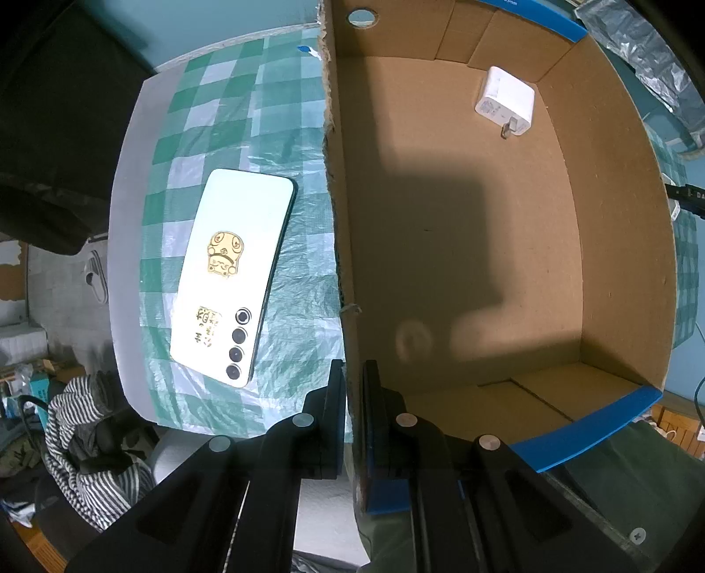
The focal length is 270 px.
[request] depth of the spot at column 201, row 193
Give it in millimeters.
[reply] Roughly 181 millimeters.
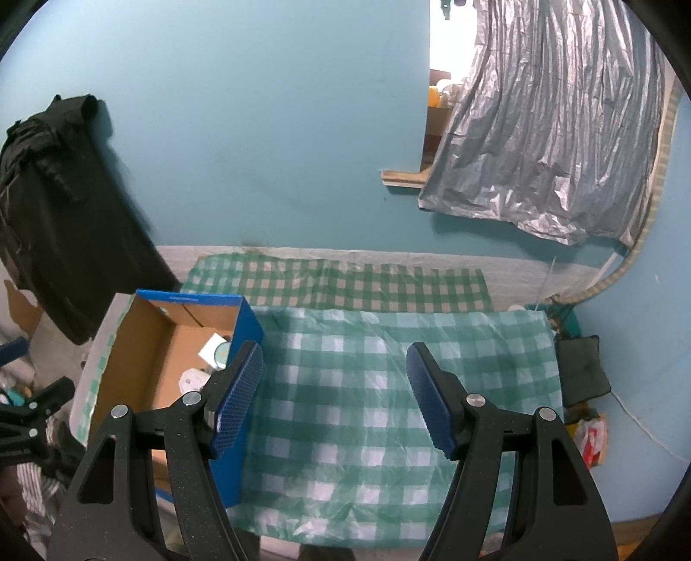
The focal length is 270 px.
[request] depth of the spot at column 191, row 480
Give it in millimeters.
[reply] Roughly 43 millimeters.
